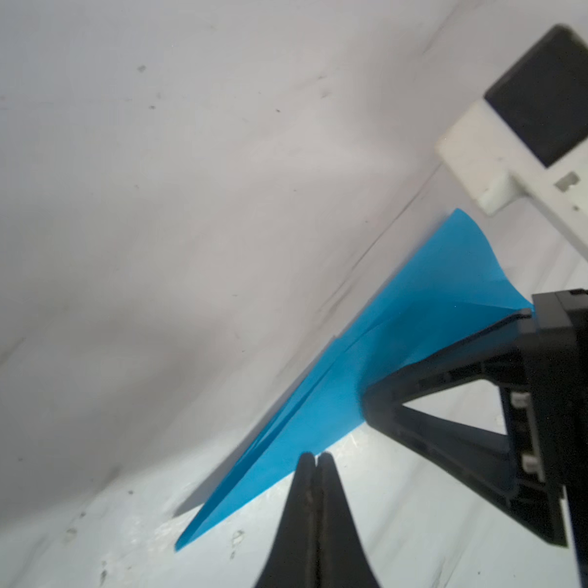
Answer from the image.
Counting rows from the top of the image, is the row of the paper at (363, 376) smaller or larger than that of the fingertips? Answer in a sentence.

The row number is smaller for the paper at (363, 376).

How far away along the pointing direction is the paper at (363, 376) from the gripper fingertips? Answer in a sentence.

The along-axis distance from the fingertips to the paper at (363, 376) works out to 2.5 in.

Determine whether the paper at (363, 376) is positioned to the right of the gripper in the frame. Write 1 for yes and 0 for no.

1

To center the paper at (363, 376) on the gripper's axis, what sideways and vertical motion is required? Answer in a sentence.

In the gripper's frame, pointing the fingers straight at the paper at (363, 376) calls for a shift of 1.0 in right and 0.8 in down.

